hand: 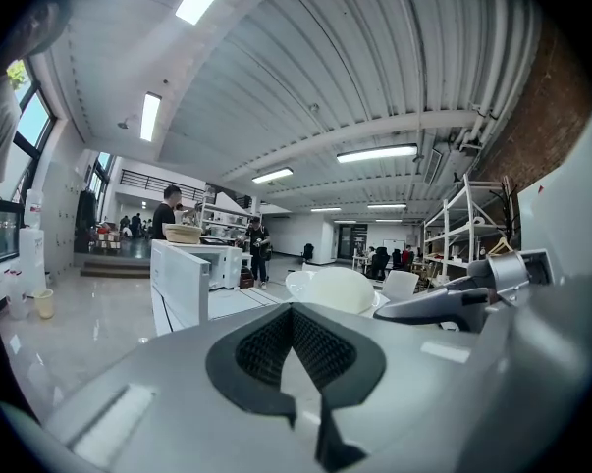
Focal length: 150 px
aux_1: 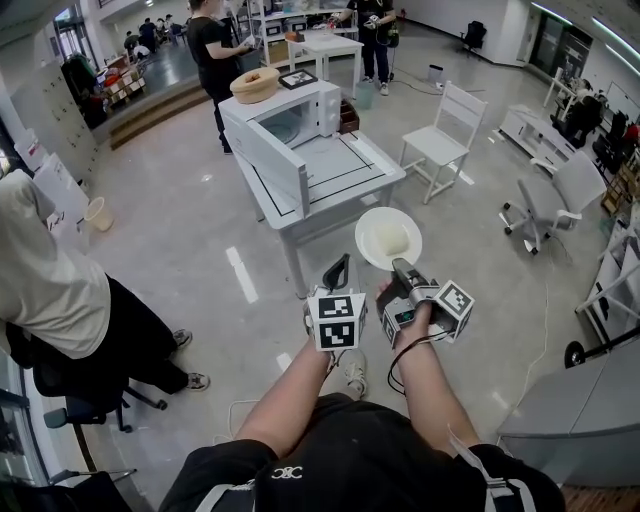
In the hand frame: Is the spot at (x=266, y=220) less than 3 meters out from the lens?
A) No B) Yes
A
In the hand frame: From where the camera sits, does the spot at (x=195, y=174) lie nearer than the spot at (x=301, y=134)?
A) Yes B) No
B
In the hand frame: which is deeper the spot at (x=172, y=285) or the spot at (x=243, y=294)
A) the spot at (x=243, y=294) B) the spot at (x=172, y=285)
A
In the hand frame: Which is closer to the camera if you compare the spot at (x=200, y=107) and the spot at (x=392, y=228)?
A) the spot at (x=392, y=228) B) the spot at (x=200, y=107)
B
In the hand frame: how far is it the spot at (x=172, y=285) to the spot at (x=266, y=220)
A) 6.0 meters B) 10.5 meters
A
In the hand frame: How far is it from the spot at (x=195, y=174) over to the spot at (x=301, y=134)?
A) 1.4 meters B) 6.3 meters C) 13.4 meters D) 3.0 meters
D
